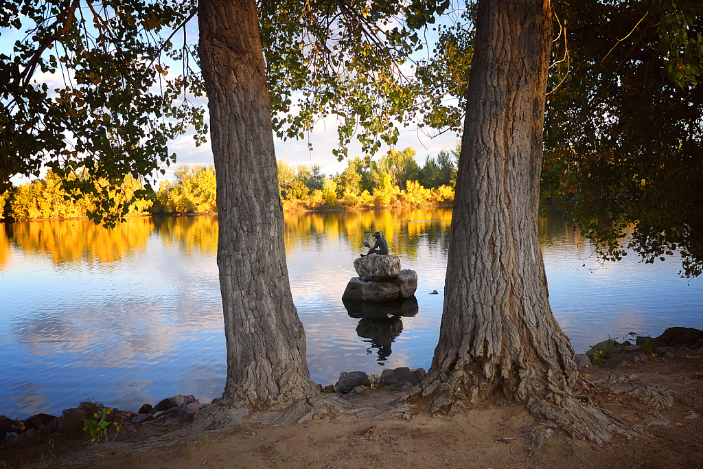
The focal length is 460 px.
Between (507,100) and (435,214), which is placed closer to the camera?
(507,100)

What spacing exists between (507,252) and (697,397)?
6.10 feet

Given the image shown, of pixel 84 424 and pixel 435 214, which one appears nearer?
pixel 84 424

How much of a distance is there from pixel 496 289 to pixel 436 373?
0.85m

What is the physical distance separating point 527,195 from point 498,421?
5.89ft

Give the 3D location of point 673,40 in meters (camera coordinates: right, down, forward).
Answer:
(2.41, -1.45, 3.44)

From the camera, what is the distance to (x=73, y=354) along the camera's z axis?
8.66m

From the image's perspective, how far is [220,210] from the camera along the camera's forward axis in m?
3.99

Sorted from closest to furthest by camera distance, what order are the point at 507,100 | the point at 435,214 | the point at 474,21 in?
the point at 507,100 → the point at 474,21 → the point at 435,214

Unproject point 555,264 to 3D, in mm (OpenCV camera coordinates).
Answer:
(6879, 994, 15508)

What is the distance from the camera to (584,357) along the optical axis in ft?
19.1

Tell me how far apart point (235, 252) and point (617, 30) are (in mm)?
5227

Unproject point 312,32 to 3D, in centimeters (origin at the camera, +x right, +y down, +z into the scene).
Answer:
(-51, -265, 605)

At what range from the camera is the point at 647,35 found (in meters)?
5.23

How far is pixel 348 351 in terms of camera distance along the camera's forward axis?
8352 mm

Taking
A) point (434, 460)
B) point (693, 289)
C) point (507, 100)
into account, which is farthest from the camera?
point (693, 289)

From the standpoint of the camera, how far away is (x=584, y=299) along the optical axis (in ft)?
36.1

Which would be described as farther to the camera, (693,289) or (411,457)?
(693,289)

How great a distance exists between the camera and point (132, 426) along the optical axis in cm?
492

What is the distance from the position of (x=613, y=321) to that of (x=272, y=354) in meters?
7.82

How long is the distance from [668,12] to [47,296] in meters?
16.1

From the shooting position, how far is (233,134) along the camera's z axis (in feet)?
13.0

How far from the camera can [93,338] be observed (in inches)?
380
